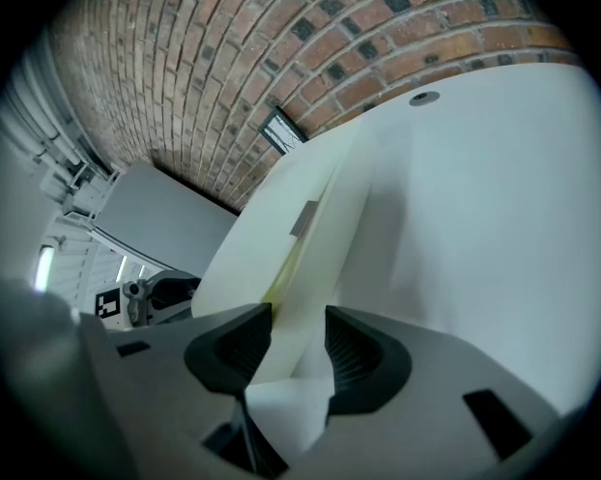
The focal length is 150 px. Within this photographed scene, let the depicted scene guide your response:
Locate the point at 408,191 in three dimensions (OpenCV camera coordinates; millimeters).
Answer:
(112, -50, 128)

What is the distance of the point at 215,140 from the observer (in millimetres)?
471

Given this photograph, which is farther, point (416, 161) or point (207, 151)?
point (207, 151)

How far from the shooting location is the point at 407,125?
0.514 feet

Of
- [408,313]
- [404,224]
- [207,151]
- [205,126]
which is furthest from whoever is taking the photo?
[207,151]

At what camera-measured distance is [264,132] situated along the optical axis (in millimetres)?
392

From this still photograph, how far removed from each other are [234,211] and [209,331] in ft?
3.69

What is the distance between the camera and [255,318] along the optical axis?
8.0 cm

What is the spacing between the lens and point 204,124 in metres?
0.40

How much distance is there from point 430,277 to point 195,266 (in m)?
1.04

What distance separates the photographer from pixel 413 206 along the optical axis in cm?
11.9

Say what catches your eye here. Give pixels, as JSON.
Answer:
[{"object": "folder", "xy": [302, 207]}]

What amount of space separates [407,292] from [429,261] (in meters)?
0.03

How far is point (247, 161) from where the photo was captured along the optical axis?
0.56 m

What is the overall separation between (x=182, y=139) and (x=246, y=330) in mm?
836

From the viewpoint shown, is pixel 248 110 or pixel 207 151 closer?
pixel 248 110

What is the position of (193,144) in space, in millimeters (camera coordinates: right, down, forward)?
(-487, -432, 505)

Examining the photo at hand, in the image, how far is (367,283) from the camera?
12.3cm
